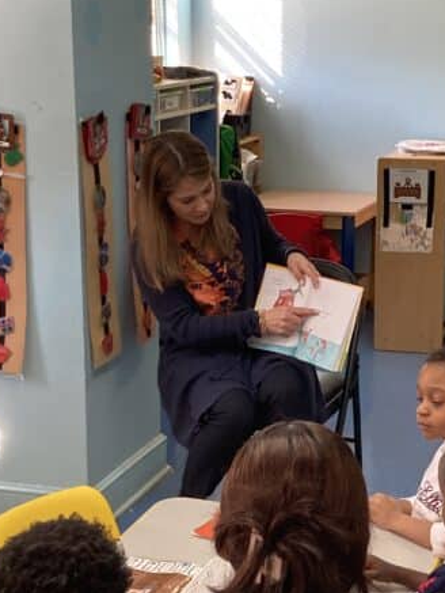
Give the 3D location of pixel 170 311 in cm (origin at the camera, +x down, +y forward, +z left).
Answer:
(4, 305, 14)

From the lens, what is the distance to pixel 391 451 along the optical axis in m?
4.04

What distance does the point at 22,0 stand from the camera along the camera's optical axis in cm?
312

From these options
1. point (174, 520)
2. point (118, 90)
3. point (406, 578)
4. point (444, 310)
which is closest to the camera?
point (406, 578)

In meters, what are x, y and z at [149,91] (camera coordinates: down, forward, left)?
(-0.65, 3.58, 0.23)

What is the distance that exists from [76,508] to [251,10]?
458 cm

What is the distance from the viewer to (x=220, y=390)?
3016mm

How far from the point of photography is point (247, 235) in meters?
3.17

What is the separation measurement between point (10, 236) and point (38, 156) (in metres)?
0.25

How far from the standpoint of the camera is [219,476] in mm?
3055

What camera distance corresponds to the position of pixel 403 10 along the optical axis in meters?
5.81

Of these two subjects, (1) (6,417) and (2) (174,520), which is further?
(1) (6,417)

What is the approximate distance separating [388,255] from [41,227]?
8.08 ft

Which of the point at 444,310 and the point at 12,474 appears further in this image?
the point at 444,310

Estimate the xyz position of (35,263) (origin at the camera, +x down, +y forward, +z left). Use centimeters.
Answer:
(-9, 328, 54)

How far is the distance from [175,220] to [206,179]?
17 centimetres

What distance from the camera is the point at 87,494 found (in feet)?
6.65

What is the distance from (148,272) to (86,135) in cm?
45

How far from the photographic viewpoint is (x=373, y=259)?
6.14m

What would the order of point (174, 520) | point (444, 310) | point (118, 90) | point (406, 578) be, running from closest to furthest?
point (406, 578), point (174, 520), point (118, 90), point (444, 310)

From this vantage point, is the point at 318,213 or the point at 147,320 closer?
the point at 147,320

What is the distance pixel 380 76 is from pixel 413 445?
8.21ft

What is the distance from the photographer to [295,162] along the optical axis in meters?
6.20
